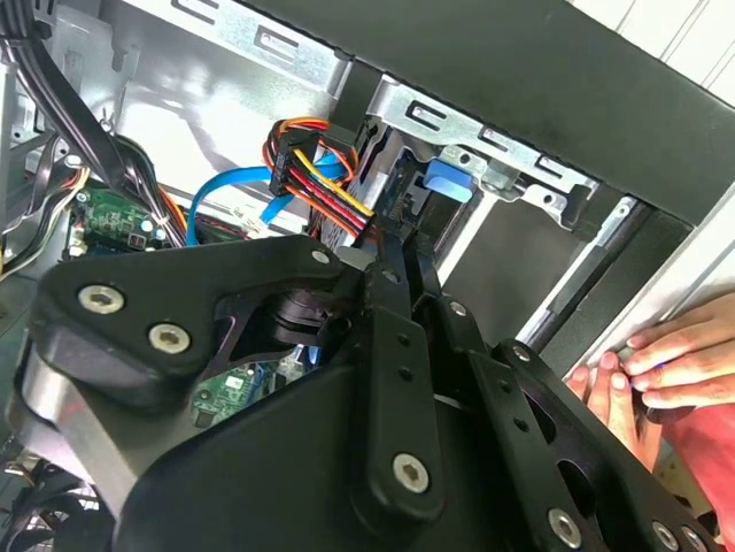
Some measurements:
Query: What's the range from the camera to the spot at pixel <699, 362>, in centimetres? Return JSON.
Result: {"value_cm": 36.1}
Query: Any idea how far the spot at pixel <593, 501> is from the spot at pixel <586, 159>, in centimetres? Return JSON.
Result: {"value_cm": 10.0}
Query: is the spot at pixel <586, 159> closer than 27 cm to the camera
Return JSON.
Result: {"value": true}
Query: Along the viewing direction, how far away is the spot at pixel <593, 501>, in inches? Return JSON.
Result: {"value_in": 3.6}
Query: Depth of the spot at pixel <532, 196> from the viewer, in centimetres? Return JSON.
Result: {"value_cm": 16.4}
